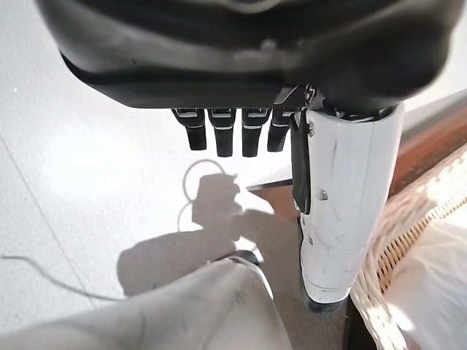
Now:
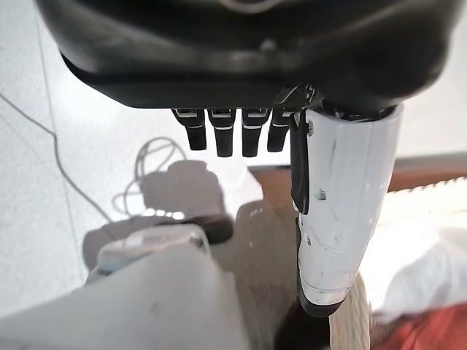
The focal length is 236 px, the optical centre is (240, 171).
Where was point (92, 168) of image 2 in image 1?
[99, 253]
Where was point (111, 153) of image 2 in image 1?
[111, 231]
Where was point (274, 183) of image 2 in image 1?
[280, 194]
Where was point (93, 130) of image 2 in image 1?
[87, 216]
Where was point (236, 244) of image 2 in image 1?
[266, 271]
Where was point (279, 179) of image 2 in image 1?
[283, 187]
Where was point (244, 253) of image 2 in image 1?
[278, 276]
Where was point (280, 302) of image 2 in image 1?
[335, 313]
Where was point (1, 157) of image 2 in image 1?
[14, 276]
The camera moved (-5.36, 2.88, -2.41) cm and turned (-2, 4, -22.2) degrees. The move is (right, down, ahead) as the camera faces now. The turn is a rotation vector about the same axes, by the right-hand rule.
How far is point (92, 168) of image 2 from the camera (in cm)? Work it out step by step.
Same point in image 1: (99, 253)
Lens distortion: small
With the camera's turn undone = (99, 253) rotated by (2, -4, 22.2) degrees = (57, 183)
Disparity in x = 57 - 92 = -35 px
Pixels from centre = 57 - 240 = -183 px
Depth = (focal length * move right - pixels from centre * move ahead) / disparity = (236 * (-5.36) - (-183) * (-2.41)) / (-35) = (-1264.96 - 441.03) / (-35) = -1705.99 / (-35) = 48.7 cm
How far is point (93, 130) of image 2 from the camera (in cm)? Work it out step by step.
Same point in image 1: (87, 216)
Lens distortion: small
With the camera's turn undone = (87, 216) rotated by (2, -4, 22.2) degrees = (59, 143)
Disparity in x = 59 - 93 = -34 px
Pixels from centre = 59 - 240 = -181 px
Depth = (focal length * move right - pixels from centre * move ahead) / disparity = (236 * (-5.36) - (-181) * (-2.41)) / (-34) = (-1264.96 - 436.21) / (-34) = -1701.17 / (-34) = 50.0 cm
